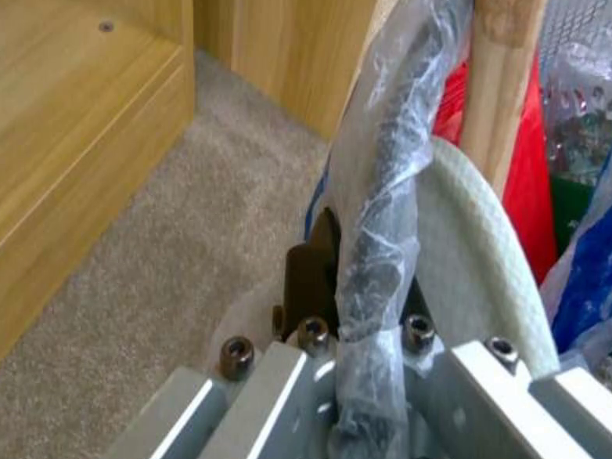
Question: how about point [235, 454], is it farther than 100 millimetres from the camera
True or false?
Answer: false

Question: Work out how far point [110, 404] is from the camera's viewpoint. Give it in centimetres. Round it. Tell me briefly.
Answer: From where the picture was taken, point [110, 404] is about 33 centimetres away.

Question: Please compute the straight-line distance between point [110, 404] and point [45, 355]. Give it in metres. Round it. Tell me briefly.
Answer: The distance from point [110, 404] to point [45, 355] is 0.07 metres.

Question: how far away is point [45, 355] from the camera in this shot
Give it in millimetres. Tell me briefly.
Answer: The distance from the camera to point [45, 355] is 330 millimetres.

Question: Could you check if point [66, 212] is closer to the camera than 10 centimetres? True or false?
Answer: false

